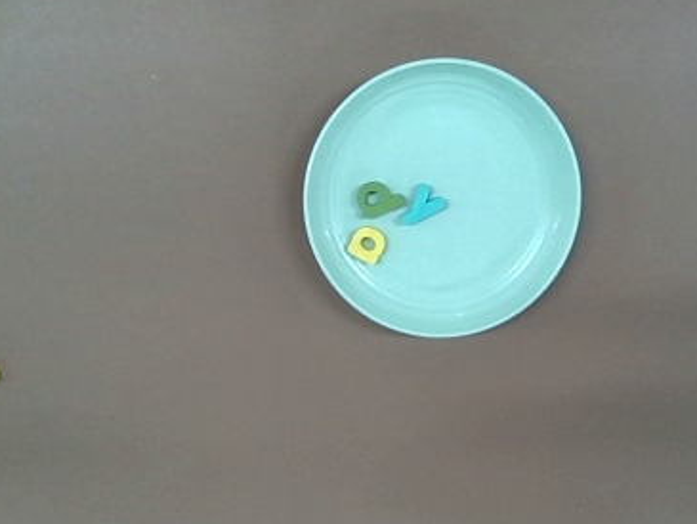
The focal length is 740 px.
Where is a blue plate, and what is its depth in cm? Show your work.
Position in the image: (453, 127)
Endpoints: (304, 198), (579, 198)
Apparent size = 579 − 304 = 275 px
True size ≈ 19.8 cm
Depth = focal length × true size / apparent size = 740 × 19.8 / 275 = 53.3 cm
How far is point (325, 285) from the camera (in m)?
0.57
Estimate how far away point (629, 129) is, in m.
0.54
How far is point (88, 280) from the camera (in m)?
0.57
